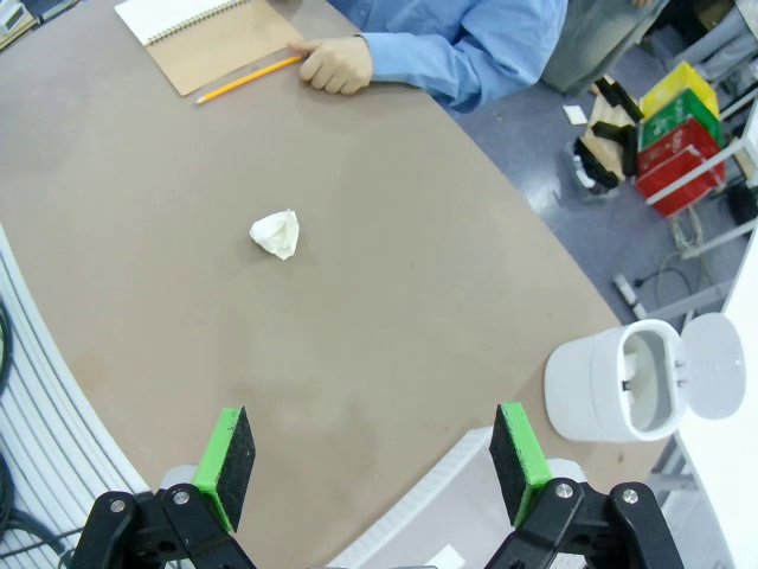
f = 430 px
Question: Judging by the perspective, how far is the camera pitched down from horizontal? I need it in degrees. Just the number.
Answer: 69

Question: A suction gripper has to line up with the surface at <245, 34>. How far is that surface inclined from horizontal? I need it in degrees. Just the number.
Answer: 0

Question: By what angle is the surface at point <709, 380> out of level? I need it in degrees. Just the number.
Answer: 84

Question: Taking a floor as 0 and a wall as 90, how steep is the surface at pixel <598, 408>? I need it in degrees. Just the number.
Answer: 87

